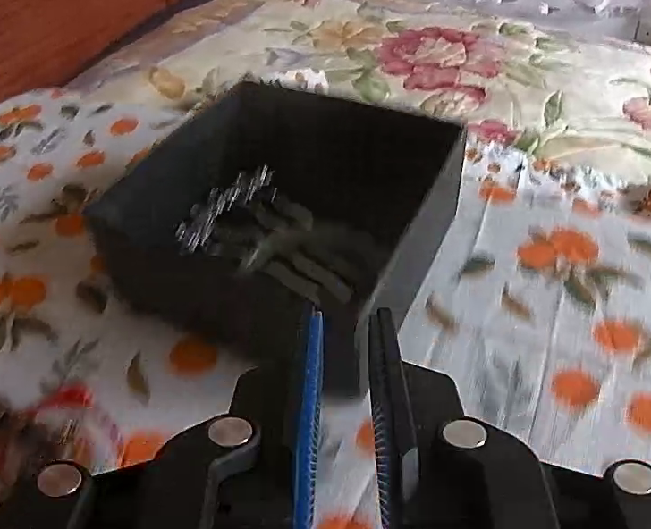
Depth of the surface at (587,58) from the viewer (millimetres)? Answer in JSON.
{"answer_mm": 1021}
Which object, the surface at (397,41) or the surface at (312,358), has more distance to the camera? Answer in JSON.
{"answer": "surface at (397,41)"}
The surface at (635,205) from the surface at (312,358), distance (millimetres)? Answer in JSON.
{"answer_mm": 732}
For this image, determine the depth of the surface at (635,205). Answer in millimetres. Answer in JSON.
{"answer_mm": 684}
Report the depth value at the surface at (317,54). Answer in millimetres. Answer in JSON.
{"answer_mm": 1046}
